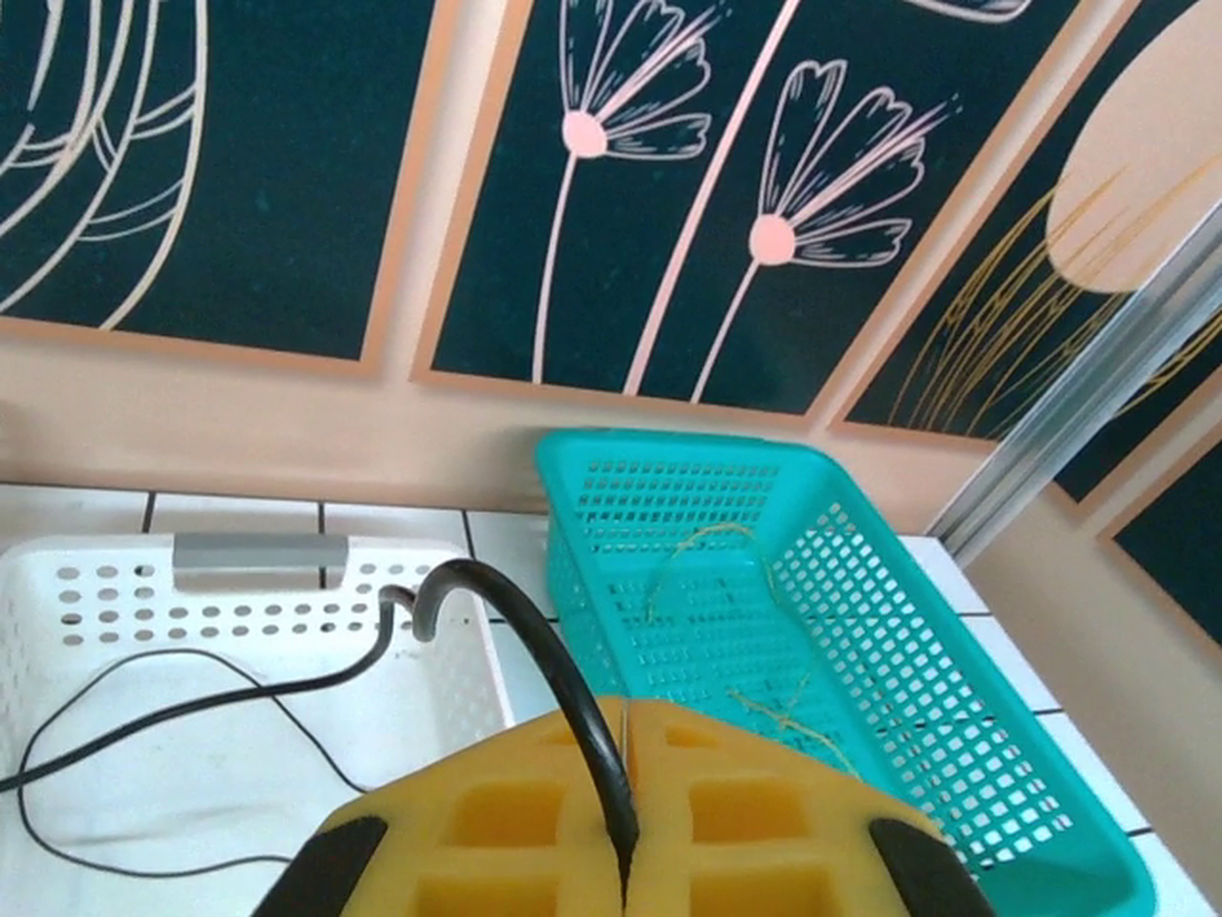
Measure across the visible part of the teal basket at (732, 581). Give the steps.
Physical size ≈ 35.1 cm
Opposite edges: (542, 481), (1079, 777)
Apparent size = sqrt((1079 - 542)^2 + (777 - 481)^2) = 613 px
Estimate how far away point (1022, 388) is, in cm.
68.1
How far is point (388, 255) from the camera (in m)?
0.416
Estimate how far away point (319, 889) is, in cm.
5.5
